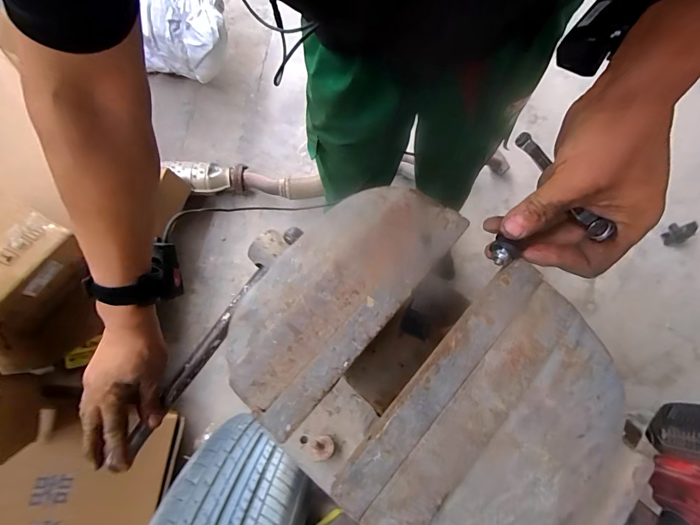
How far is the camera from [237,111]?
1428 mm

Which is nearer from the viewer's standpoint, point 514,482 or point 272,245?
point 514,482

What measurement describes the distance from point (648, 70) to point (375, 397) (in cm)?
31.5

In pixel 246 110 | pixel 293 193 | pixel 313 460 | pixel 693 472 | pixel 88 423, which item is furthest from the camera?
pixel 246 110

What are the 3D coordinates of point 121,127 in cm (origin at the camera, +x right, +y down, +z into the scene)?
(-19.7, -11.7, 30.1)

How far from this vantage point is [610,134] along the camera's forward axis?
21.1 centimetres

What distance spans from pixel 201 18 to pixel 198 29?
0.121 feet

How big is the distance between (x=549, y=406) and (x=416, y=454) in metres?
0.10

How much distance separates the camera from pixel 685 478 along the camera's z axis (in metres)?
0.29

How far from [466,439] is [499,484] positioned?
1.52 inches

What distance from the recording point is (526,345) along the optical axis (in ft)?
0.78

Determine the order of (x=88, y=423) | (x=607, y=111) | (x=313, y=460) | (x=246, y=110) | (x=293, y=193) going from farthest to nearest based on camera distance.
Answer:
(x=246, y=110), (x=293, y=193), (x=313, y=460), (x=88, y=423), (x=607, y=111)

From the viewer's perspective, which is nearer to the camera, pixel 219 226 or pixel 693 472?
pixel 693 472

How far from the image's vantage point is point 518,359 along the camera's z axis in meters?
0.23

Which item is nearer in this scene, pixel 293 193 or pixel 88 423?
pixel 88 423

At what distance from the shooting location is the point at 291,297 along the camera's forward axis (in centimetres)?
25.4

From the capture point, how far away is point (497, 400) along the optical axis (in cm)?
22.7

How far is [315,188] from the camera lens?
1.23m

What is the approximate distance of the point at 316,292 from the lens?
0.25 metres

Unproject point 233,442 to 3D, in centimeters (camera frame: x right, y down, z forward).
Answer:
(-21.8, 33.8, 65.5)

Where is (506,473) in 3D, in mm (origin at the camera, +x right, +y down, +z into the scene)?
(102, 137, 226)

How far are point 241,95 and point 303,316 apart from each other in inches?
57.96

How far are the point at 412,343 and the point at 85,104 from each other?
0.35 meters
